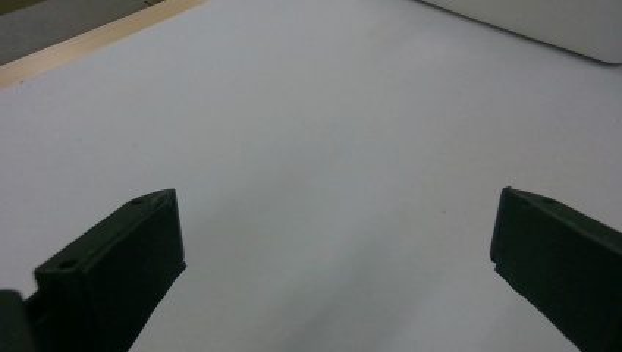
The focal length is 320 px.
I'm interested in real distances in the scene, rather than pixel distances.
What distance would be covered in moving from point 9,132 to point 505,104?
394 mm

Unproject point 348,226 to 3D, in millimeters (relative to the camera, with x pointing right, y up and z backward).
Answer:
(23, -31, -194)

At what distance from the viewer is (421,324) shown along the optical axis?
6.25 inches

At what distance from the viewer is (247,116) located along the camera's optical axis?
256 millimetres

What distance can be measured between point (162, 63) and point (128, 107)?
0.212 ft

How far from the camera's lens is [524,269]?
0.083m

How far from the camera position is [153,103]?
10.62 inches

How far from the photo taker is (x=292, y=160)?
0.745 ft

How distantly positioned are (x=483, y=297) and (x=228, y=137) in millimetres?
196

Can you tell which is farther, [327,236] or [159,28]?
[159,28]

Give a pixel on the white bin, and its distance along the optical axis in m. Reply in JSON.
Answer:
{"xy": [542, 25], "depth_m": 0.278}

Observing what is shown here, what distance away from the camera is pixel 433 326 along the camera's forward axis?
158 mm

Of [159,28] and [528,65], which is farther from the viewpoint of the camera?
[159,28]

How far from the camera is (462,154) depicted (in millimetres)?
223

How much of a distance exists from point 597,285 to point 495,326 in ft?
0.361

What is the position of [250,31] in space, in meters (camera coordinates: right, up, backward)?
(-0.065, 0.154, -0.338)

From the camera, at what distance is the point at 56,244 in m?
0.191

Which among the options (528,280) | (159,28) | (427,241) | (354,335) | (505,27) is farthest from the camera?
(159,28)
